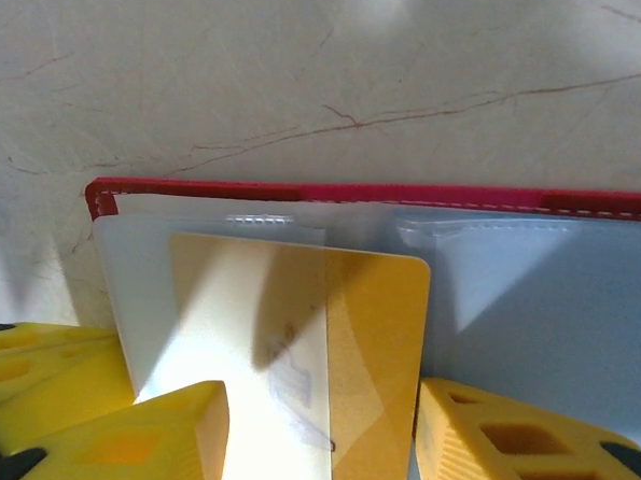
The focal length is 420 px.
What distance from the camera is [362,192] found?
0.086m

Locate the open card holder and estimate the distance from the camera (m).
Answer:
(328, 192), 0.088 m

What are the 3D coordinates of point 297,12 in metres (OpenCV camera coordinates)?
(-0.004, -0.043, 0.080)

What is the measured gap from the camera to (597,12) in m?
0.066

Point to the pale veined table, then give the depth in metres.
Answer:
(296,71), 0.083 metres

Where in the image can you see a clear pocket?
(210, 296)

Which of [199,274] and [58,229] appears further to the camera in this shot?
[58,229]

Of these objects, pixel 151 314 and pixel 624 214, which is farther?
pixel 151 314

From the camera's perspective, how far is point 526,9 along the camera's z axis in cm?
6.9

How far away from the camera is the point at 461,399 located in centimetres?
8.0

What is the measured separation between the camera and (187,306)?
0.098 meters

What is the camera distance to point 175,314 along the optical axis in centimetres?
10.0

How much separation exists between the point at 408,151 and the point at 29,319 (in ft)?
0.433

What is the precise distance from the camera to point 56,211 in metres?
0.116

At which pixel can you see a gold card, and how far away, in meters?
(371,328), 0.083 meters

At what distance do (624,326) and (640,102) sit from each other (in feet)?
0.122

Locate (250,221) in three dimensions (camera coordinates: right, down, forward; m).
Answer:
(-0.015, -0.004, 0.088)

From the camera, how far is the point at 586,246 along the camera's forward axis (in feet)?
0.234

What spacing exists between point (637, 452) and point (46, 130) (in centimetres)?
13.8

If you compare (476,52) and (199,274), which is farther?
(199,274)

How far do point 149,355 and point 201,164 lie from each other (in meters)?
0.051
